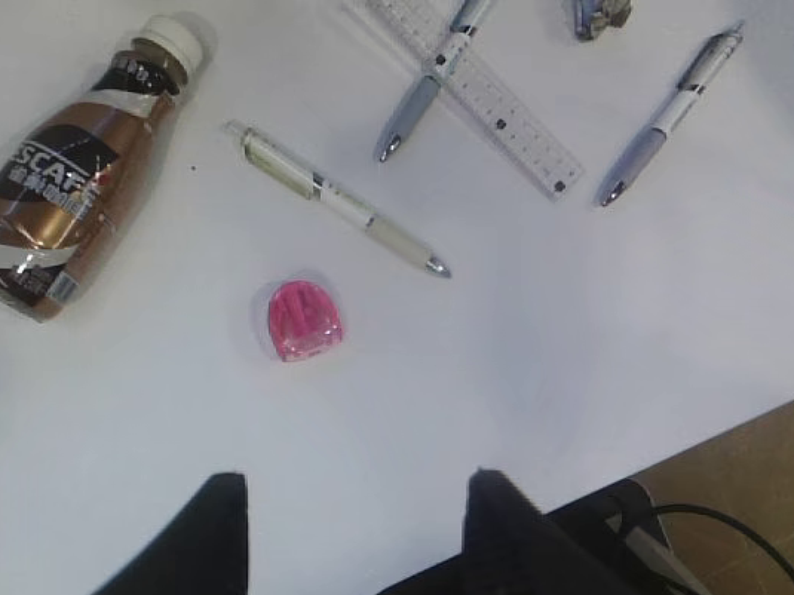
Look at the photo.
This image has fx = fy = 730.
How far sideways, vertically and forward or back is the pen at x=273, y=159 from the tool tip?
Left: 4.2 cm; up: 1.7 cm; forward: 30.8 cm
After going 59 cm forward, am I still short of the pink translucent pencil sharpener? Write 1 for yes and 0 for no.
0
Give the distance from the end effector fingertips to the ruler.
37.0 cm
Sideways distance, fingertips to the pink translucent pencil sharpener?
Left: 2.3 cm
